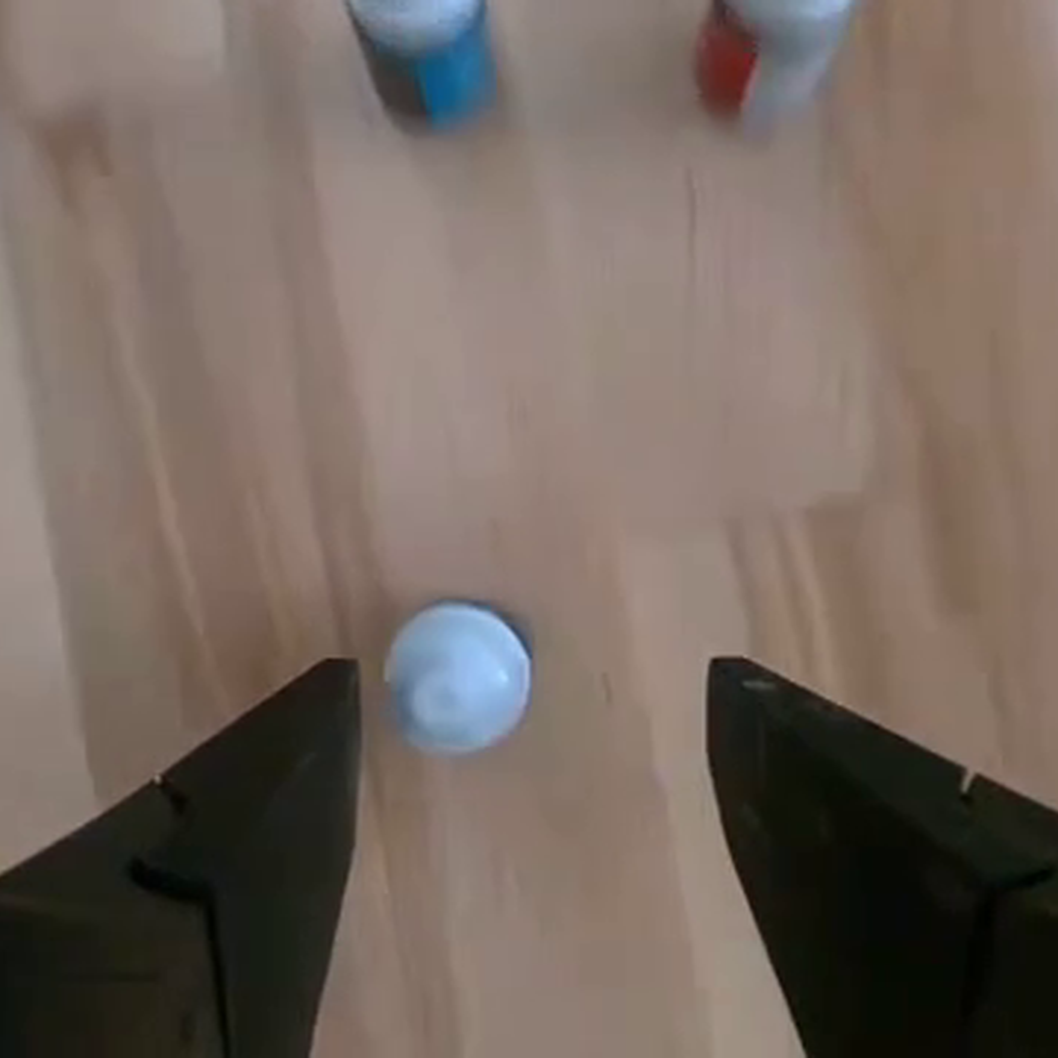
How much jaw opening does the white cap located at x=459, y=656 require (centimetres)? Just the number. 1.9
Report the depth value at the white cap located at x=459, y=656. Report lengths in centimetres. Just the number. 12.2
